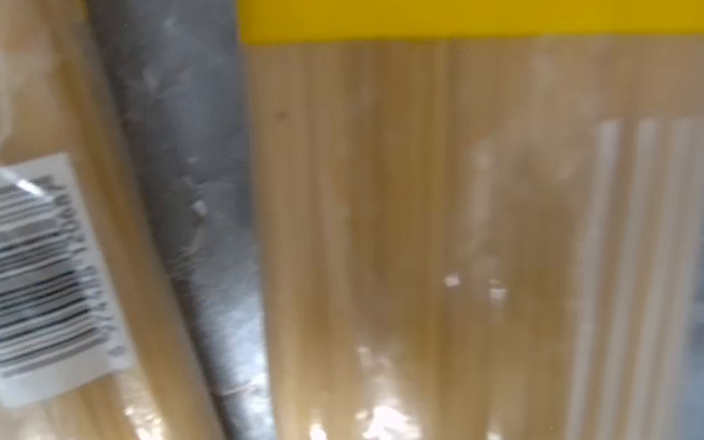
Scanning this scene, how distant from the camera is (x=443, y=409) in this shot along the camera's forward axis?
9.4 centimetres

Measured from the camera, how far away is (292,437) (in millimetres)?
108

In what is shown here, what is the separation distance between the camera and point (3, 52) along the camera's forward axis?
3.80 inches

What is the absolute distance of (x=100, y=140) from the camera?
10.6 cm

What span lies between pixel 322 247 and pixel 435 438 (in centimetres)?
3.6

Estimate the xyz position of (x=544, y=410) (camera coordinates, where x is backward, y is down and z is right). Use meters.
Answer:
(-0.096, 0.030, 0.032)

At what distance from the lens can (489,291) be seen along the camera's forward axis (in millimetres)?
89

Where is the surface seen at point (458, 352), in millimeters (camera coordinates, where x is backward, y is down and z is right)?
(-92, 20, 17)

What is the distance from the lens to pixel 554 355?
0.306 ft

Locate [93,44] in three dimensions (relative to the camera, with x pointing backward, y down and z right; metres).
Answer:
(-0.108, -0.029, -0.046)

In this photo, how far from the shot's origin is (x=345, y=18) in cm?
8.1

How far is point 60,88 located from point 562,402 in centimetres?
9.8

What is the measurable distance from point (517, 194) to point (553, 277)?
0.56 inches

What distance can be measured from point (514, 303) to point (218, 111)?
6.7cm

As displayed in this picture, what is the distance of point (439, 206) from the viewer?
86 mm

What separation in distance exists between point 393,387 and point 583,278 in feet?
0.11

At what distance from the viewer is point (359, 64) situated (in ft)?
0.27
